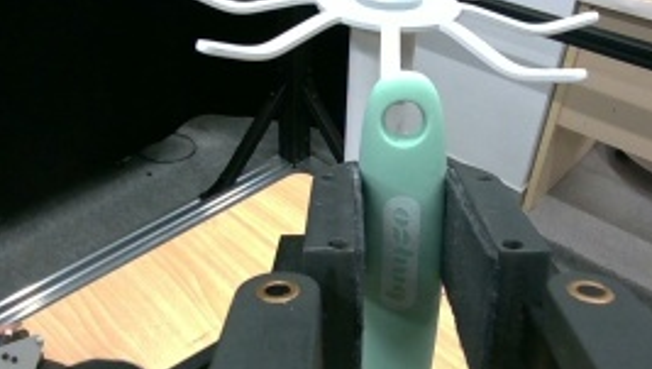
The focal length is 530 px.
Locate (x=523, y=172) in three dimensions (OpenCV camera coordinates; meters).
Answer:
(0.602, -0.037, 1.582)

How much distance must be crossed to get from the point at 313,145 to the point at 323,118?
316 mm

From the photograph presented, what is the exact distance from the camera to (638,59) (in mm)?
937

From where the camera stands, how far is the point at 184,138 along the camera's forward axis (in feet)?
6.44

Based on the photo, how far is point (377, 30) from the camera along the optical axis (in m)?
0.14

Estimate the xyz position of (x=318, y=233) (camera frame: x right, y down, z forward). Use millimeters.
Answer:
(-1, 7, 81)

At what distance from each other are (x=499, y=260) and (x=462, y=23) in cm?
153.5

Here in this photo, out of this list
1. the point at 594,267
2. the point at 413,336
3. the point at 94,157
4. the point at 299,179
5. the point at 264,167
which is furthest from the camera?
the point at 264,167

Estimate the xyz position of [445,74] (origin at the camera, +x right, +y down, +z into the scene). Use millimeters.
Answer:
(372, -341, 1621)

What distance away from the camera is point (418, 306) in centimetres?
11.8

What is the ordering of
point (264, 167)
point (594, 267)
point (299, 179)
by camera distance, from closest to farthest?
point (299, 179), point (594, 267), point (264, 167)

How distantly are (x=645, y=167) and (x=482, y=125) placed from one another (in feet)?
2.09

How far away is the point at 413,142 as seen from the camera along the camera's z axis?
0.09 metres

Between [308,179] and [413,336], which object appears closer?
[413,336]

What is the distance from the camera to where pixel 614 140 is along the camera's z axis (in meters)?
1.37

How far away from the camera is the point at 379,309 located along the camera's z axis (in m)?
0.12

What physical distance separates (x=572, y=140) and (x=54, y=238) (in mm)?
1616

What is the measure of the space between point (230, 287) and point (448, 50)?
3.919 feet

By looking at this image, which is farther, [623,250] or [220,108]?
[220,108]

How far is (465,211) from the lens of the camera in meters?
0.09

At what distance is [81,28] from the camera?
139.8cm

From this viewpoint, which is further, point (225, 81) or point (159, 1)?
point (225, 81)

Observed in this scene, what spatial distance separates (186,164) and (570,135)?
50.08 inches
